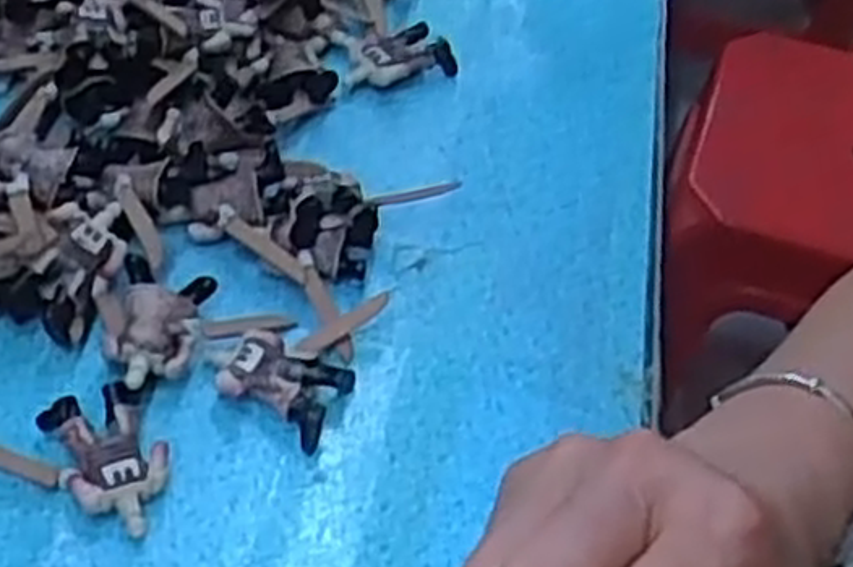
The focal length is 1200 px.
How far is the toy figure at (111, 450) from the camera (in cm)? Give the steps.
Edge pixels: (75, 397), (129, 536)
True size ≈ 5.5 cm
Size in the image = √((129 - 75)² + (536 - 397)²) = 149 px
Depth = focal length · true size / size in the image = 1200 · 5.5 / 149 = 44.3 cm
